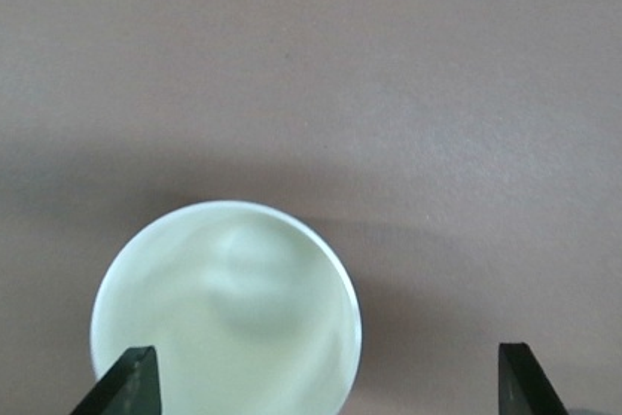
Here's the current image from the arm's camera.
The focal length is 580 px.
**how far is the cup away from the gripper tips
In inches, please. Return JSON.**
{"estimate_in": 3.2}

